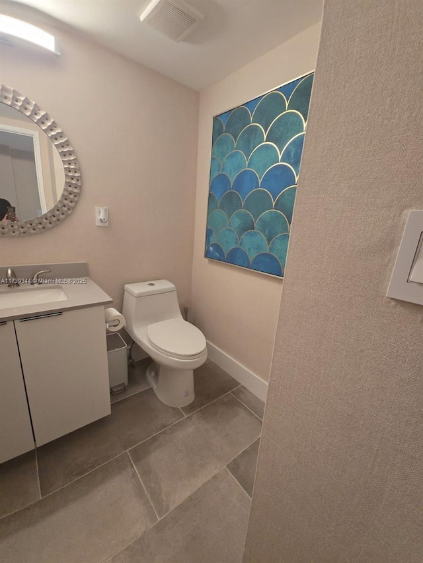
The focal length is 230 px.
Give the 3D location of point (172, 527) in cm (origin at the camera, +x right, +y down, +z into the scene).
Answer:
(-17, 106, 97)

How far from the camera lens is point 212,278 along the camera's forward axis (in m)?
1.98

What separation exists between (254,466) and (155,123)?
229 centimetres

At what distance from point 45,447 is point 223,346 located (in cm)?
131

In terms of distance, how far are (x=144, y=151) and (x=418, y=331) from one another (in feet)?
6.01

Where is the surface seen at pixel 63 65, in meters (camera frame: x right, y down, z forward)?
(-0.84, -1.22, 1.28)

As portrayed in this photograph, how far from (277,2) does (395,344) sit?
60.4 inches

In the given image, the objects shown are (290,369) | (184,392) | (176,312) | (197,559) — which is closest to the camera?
(290,369)

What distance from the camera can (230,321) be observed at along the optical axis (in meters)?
1.89

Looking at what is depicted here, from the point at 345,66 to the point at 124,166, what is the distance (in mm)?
1536

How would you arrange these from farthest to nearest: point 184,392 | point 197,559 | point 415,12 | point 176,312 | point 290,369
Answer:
point 176,312, point 184,392, point 197,559, point 290,369, point 415,12

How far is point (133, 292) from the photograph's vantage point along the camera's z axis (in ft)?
5.54

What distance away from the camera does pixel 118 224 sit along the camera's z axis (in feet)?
5.46

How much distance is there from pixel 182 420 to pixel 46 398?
0.79 m

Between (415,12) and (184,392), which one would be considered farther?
(184,392)

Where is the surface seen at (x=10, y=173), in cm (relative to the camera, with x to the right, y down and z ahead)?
(-111, -59, 125)

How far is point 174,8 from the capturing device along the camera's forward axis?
3.49 ft

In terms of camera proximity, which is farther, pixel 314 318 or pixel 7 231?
pixel 7 231

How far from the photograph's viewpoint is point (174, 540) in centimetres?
94

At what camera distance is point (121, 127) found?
1521 millimetres

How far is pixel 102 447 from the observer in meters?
1.28

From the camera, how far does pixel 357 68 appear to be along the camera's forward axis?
37 cm

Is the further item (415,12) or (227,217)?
(227,217)
